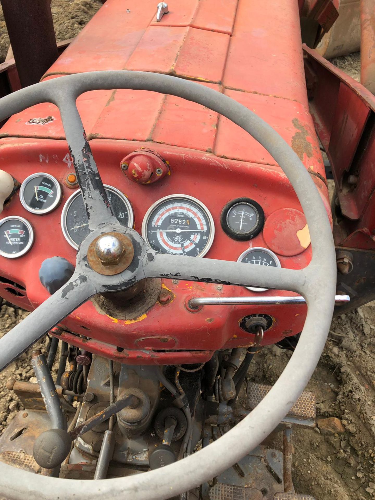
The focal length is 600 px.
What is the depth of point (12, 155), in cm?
87.5
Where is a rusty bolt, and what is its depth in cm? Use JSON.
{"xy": [109, 249], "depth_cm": 63.0}
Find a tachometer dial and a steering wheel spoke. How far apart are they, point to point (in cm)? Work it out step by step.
Tachometer dial: at (80, 217), depth ≈ 83.6 cm
Steering wheel spoke: at (223, 273), depth ≈ 64.4 cm
Offset in the image plane ≈ 20.1 cm
Depth offset = 83.6 − 64.4 = 19.2 cm
Straight-line distance = √(offset in the image plane² + depth offset²) = √(20.1² + 19.2²) = 27.8 cm
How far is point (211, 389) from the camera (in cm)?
102.5
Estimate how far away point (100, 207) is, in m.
0.696
